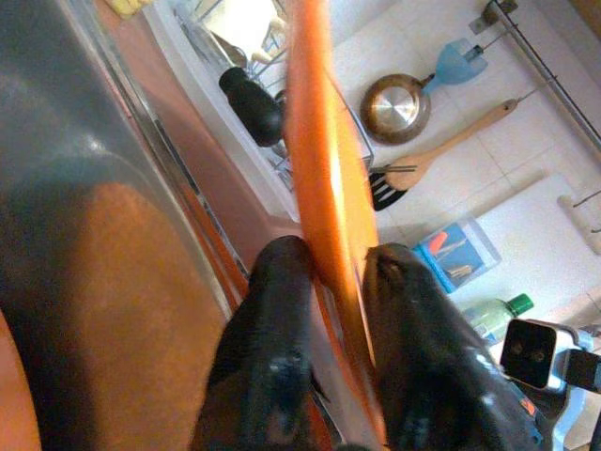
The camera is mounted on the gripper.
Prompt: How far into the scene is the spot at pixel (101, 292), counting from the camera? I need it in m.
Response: 0.193 meters.

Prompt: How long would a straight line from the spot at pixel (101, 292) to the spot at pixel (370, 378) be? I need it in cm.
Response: 16.1 centimeters.

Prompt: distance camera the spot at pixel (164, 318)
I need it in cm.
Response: 18.5 centimeters.

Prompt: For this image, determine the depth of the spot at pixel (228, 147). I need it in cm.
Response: 35.2 centimeters.

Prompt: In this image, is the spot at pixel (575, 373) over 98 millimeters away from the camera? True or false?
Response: True.

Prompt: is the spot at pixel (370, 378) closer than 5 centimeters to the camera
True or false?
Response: False.

